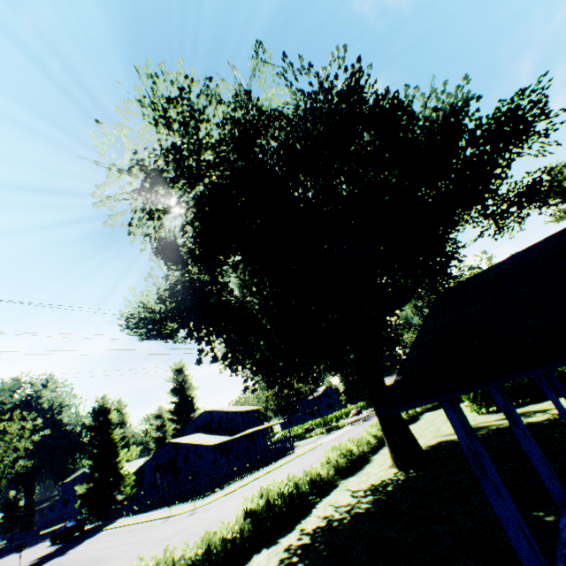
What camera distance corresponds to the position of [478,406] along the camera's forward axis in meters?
21.4

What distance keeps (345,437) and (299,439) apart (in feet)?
79.5

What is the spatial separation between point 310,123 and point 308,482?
60.6 feet

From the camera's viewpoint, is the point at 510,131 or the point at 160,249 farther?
the point at 510,131

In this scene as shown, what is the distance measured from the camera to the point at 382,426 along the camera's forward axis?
15867 millimetres

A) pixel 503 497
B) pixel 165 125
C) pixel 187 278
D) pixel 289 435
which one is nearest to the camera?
pixel 503 497

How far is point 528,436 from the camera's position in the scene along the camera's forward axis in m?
5.25

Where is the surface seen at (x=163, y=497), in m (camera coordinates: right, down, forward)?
(-13.02, 23.30, 30.75)

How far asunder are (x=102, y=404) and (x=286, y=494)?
3943 cm

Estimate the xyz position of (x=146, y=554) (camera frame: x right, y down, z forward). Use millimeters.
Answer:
(-7469, 14865, 15469)

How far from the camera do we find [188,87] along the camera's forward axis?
13250 millimetres

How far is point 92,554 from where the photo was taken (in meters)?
20.5

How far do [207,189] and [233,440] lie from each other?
43.1 m

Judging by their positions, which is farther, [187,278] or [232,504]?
[232,504]

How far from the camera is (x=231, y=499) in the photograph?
22422mm

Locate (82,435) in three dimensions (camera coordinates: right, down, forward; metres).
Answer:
(-45.28, 34.48, 63.97)

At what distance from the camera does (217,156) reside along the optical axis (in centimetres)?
1470

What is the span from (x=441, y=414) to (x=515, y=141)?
23.9 m

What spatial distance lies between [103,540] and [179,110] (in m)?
34.0

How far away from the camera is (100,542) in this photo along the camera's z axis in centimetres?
2381

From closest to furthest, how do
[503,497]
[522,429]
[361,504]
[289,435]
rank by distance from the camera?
[503,497] → [522,429] → [361,504] → [289,435]

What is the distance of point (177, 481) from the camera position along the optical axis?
37125 mm

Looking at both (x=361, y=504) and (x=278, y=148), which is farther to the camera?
(x=278, y=148)
